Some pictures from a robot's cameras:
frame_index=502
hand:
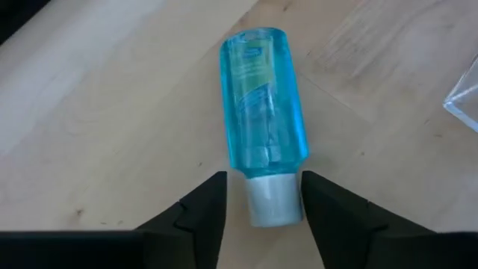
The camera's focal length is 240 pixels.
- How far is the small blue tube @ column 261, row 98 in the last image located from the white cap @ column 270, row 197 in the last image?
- approx. 1.5 in
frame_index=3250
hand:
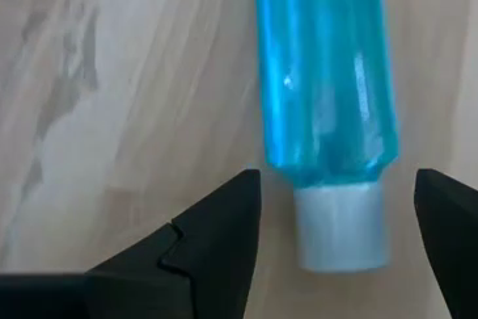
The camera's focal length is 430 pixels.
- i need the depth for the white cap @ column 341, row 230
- approx. 4.0 in
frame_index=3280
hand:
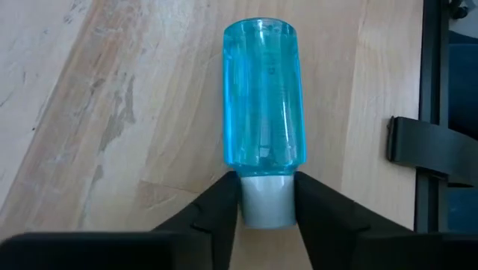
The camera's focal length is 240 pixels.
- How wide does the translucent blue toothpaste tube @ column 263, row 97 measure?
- approx. 1.3 in
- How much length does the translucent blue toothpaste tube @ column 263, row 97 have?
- approx. 3.3 in
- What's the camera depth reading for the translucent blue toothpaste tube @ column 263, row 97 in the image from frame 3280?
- approx. 3.7 in
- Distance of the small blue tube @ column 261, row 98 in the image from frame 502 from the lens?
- approx. 3.8 in
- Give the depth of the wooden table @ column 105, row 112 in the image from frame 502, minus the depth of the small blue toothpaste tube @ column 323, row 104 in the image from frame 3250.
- 1.2 in
